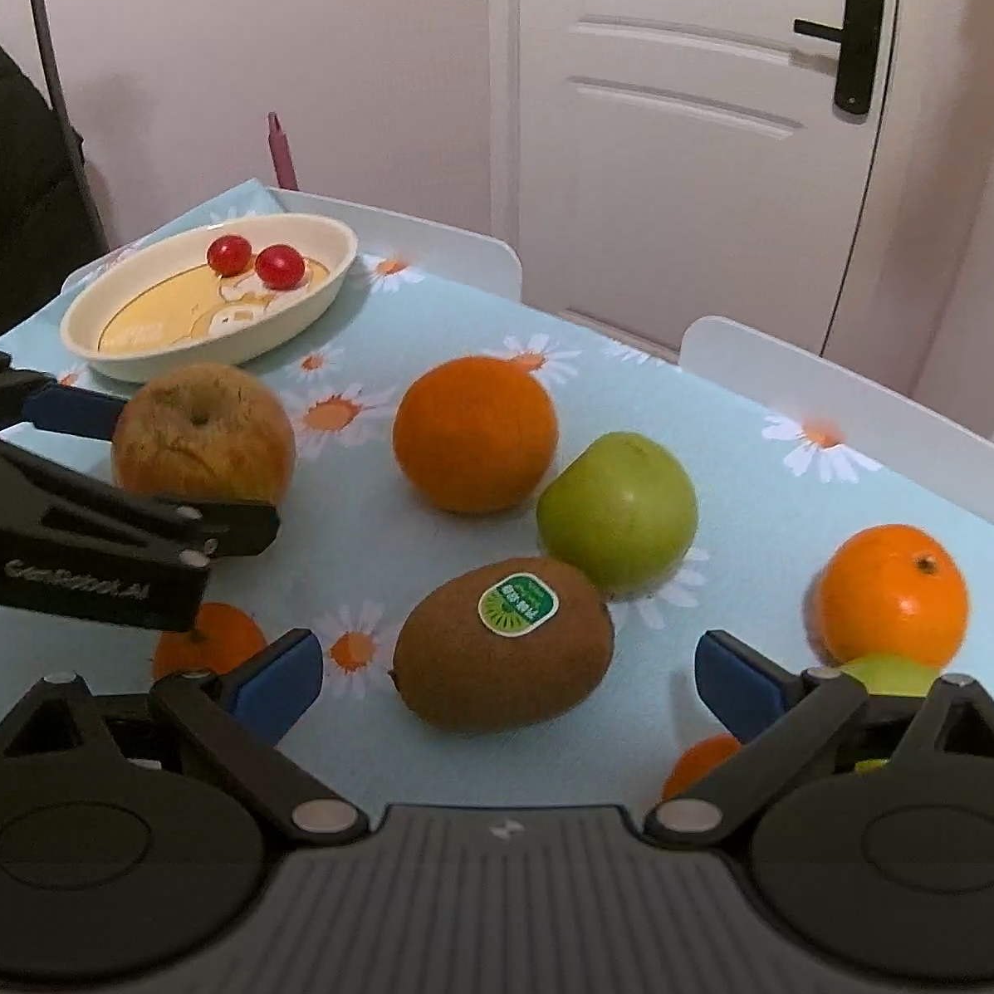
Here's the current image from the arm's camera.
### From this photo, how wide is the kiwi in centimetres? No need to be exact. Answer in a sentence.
I'd put it at 6 cm.

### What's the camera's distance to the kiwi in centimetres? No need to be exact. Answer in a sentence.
That's 16 cm.

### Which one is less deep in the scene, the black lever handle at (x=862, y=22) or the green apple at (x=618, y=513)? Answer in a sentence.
The green apple is closer to the camera.

